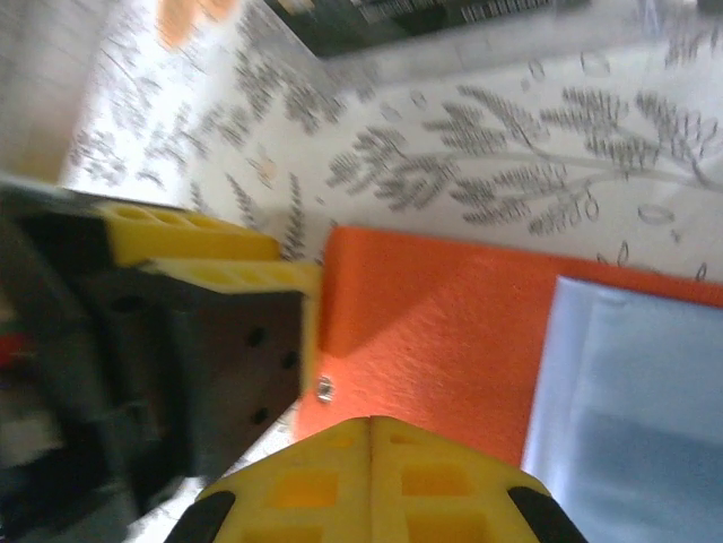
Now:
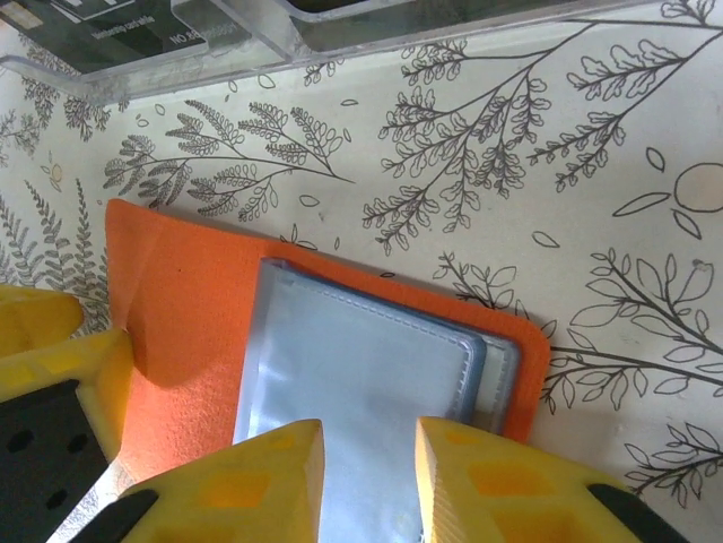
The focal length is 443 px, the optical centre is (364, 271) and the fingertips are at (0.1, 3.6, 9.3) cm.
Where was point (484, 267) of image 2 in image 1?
out of view
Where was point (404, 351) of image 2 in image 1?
out of view
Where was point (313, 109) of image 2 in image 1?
[677, 96]
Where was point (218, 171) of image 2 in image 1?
[501, 171]
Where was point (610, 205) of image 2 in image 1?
out of view
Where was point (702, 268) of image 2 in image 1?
out of view
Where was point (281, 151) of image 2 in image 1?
[612, 149]
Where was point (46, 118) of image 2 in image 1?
[261, 110]
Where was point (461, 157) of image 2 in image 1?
out of view
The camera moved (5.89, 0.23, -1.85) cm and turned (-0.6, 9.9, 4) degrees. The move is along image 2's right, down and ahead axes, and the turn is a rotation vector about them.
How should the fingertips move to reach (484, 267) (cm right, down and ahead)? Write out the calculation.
Same point in image 1: out of view, so can't triangulate
Estimated depth ≈ 9.8 cm
Right of the camera = (x - centre x) * depth / focal length = (484 - 364) * 9.8 / 443 = 2.7 cm
Down from the camera = (y - centre y) * depth / focal length = (267 - 271) * 9.8 / 443 = -0.1 cm
Offset = (right, down, depth) - fingertips = (2.7, -0.1, 9.8) - (0.1, 3.6, 9.3) = (2.6, -3.7, 0.5) cm
Between the fingers? no
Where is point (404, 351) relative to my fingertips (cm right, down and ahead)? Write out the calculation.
Same point in image 1: out of view, so can't triangulate
Estimated depth ≈ 9.8 cm
Right of the camera = (x - centre x) * depth / focal length = (404 - 364) * 9.8 / 443 = 0.9 cm
Down from the camera = (y - centre y) * depth / focal length = (351 - 271) * 9.8 / 443 = 1.8 cm
Offset = (right, down, depth) - fingertips = (0.9, 1.8, 9.8) - (0.1, 3.6, 9.3) = (0.8, -1.8, 0.5) cm
Between the fingers? maybe
